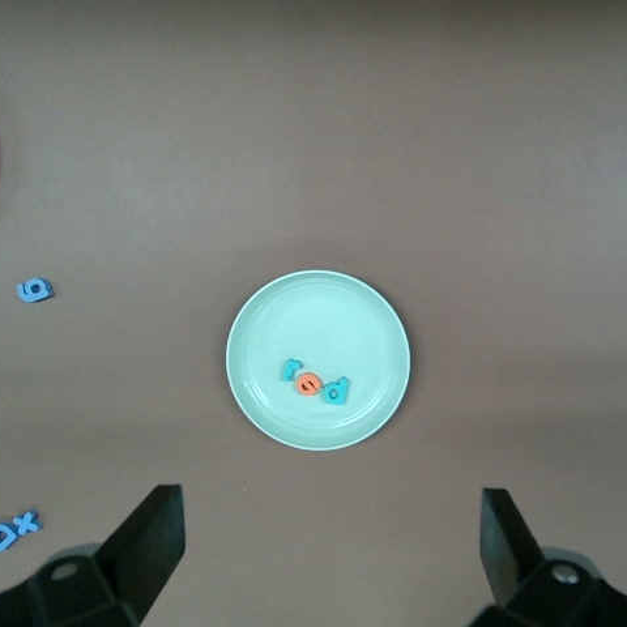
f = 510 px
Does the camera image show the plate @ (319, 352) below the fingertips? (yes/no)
No
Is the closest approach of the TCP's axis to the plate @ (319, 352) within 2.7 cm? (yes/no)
No
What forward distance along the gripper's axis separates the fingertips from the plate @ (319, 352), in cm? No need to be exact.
40
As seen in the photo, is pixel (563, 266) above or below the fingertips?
Above
